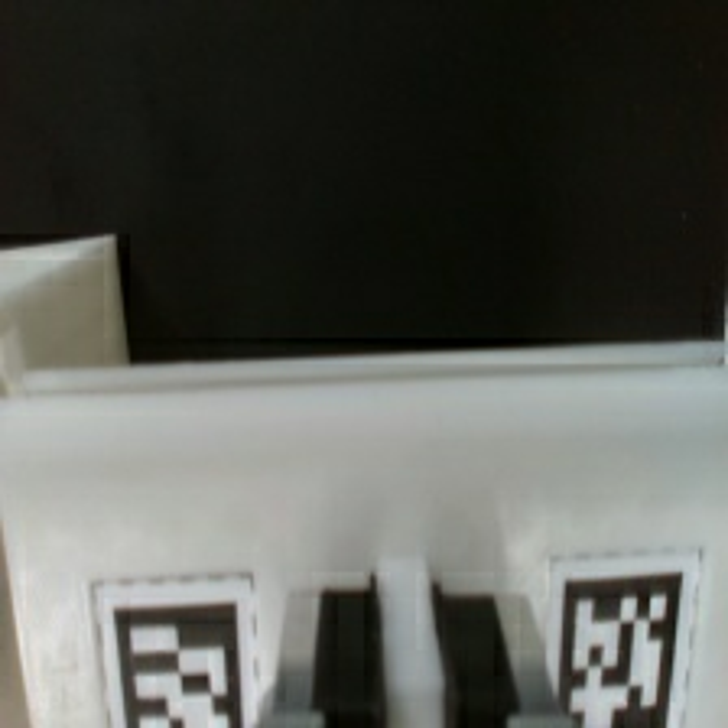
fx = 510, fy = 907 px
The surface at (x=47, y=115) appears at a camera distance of 5.3 inches.
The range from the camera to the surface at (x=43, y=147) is 5.4 inches.
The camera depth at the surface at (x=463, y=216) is 5.6 inches.
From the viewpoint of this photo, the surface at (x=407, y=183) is 5.6 inches away.
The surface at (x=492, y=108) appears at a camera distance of 5.5 inches.
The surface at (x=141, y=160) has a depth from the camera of 5.4 inches.
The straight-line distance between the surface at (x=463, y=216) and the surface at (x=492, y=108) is 0.7 inches.
